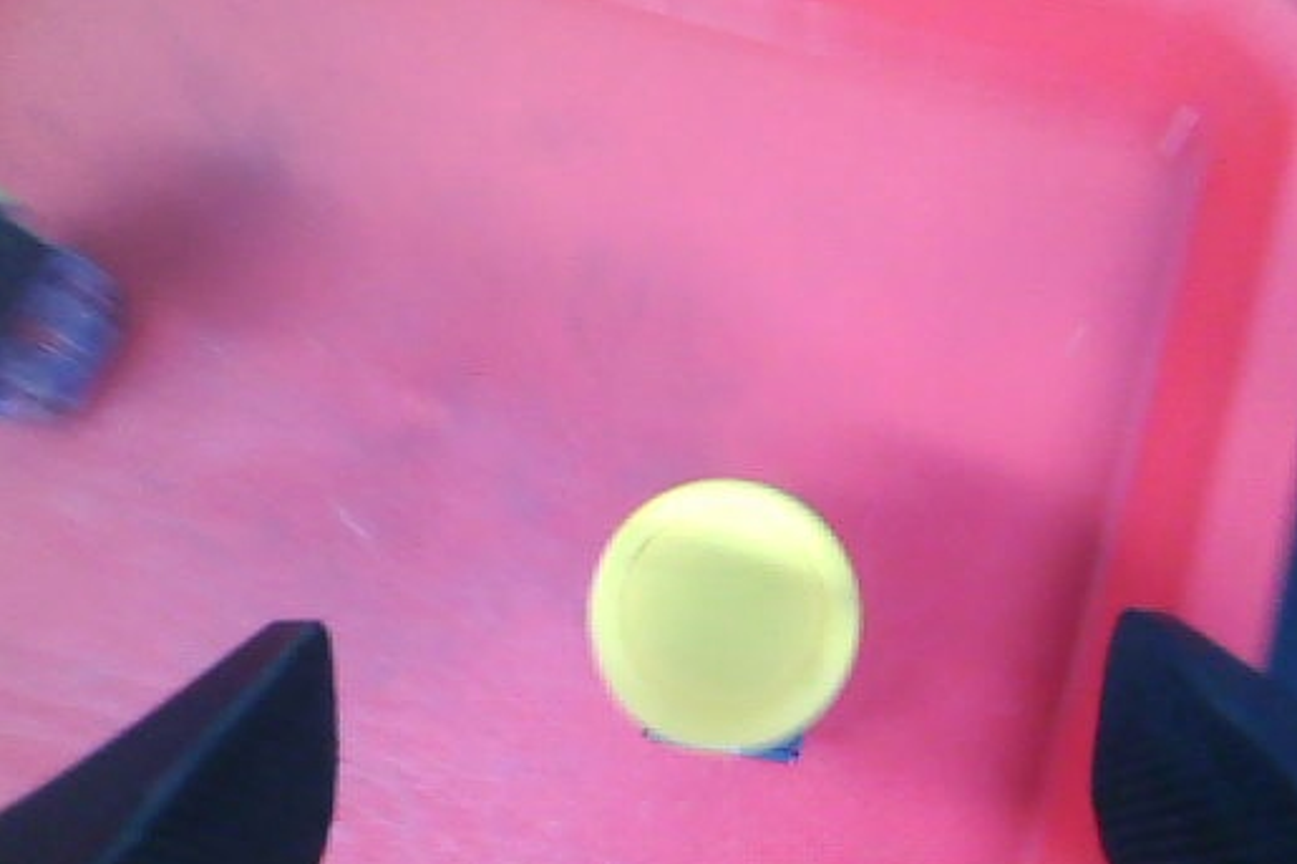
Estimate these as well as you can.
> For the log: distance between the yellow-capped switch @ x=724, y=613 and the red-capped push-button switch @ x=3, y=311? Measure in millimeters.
Best guess: 152 mm.
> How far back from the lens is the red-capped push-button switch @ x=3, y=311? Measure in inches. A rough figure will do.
That's 9 in.
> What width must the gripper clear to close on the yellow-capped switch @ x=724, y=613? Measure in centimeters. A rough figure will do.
I'd put it at 4 cm.
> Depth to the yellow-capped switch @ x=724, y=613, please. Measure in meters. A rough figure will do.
It's 0.19 m away.
